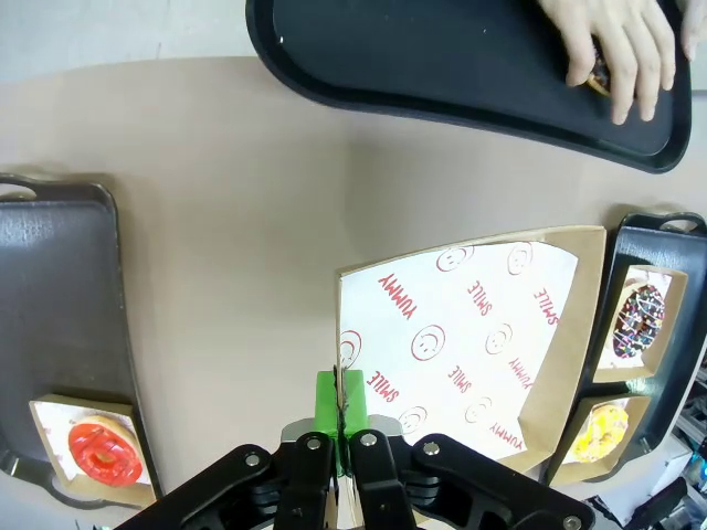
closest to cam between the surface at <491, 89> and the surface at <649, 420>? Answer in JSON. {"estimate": "surface at <491, 89>"}
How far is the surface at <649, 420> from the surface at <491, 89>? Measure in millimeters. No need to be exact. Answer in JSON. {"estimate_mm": 578}
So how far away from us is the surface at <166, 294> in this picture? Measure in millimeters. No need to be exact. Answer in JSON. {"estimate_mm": 336}
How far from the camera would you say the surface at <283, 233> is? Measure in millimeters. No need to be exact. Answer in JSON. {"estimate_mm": 336}
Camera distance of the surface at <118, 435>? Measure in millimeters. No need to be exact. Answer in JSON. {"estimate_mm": 337}
